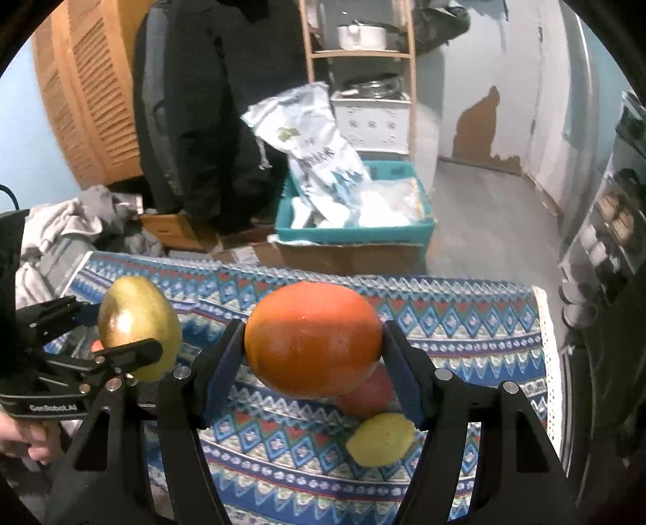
Find a smooth orange. Give the pixel, then the depth in centimetres. -> <313, 339>, 9.4 centimeters
